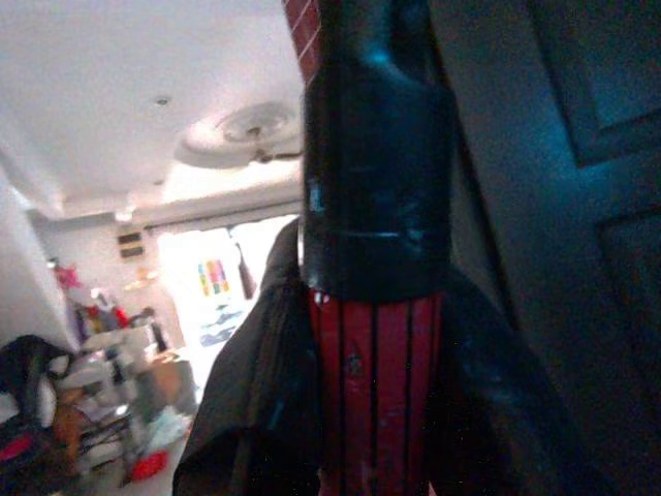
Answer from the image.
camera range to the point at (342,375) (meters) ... 0.061
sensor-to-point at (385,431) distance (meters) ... 0.062
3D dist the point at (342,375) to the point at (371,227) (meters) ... 0.022
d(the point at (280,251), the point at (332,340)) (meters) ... 0.022
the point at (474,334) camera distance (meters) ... 0.060
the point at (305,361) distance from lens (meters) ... 0.059
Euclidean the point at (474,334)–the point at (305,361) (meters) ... 0.024
